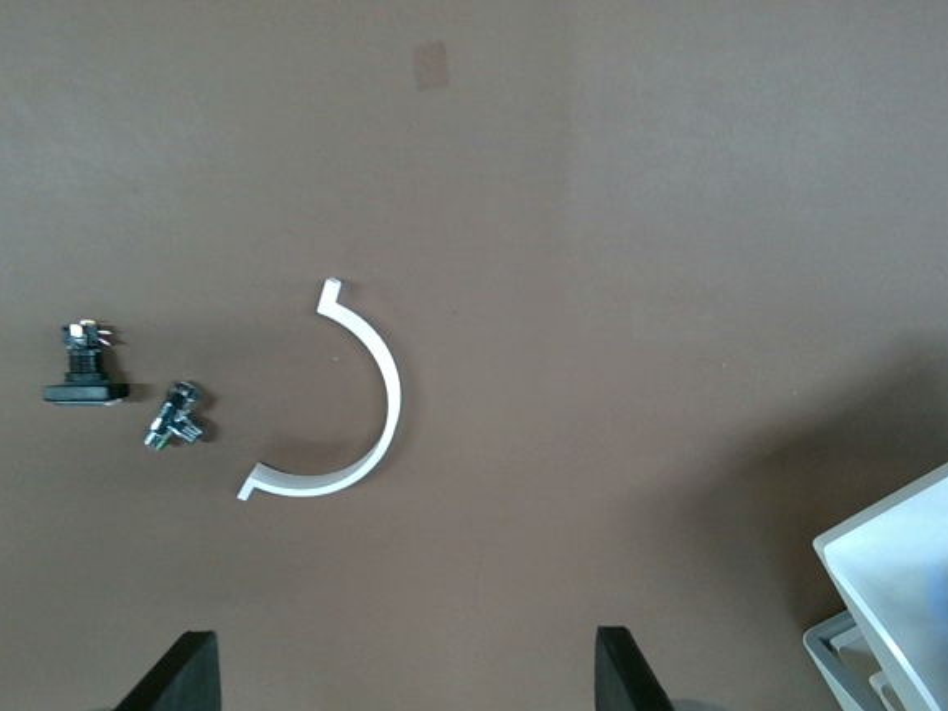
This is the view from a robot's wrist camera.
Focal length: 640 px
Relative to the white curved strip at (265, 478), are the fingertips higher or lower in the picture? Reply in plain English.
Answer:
The fingertips are lower in the picture.
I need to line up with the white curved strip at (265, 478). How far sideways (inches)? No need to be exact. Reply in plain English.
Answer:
Approximately 6 inches to the left.
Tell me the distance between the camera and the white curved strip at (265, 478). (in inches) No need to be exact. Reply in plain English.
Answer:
I'd say 21 inches.
